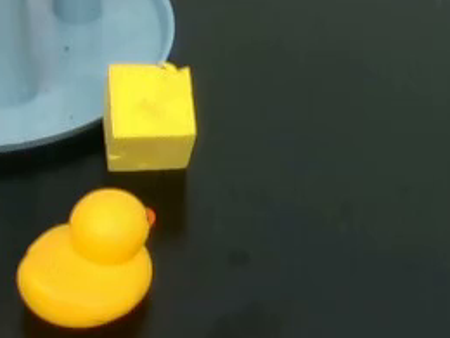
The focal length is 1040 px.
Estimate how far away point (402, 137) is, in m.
0.45
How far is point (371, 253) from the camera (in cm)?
39.4
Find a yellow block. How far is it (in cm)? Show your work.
Pixel: (151, 115)
Endpoints: (150, 65), (150, 172)
Apparent span = 172 - 65 = 107 px
Real span ≈ 4.1 cm
Distance from the camera = focal length · real span / apparent span = 1040 · 4.1 / 107 = 39.9 cm
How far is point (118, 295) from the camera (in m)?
0.34
